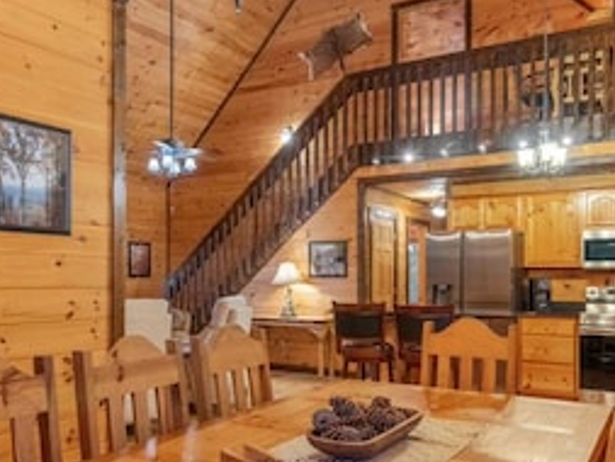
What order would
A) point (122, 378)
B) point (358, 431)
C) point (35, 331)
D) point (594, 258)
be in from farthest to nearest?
point (594, 258) > point (35, 331) > point (122, 378) > point (358, 431)

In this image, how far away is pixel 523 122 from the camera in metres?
6.53

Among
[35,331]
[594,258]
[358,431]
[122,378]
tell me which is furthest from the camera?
[594,258]

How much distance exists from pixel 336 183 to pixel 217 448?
576 cm

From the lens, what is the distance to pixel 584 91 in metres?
6.40

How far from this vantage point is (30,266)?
291cm

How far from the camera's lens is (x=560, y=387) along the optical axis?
229 inches

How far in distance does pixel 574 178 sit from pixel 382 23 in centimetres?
321

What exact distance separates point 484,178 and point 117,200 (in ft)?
14.4

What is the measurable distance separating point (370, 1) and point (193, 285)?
4.27m

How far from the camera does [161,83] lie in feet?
25.5

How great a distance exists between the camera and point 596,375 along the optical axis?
554 centimetres

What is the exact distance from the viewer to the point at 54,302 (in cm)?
301

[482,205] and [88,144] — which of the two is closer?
[88,144]

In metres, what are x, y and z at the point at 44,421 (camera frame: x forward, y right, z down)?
(1.65, -0.72, 0.52)

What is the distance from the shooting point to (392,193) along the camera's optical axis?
25.5 ft

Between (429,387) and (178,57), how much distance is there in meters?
6.10

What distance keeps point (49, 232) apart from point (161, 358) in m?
1.29

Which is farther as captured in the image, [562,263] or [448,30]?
[448,30]

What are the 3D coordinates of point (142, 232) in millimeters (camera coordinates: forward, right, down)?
(8442, -2246, 45)

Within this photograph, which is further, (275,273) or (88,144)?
(275,273)

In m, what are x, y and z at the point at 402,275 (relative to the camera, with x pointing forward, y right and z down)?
(8.09, 1.22, 0.61)

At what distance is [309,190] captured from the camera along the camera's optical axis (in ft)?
24.5
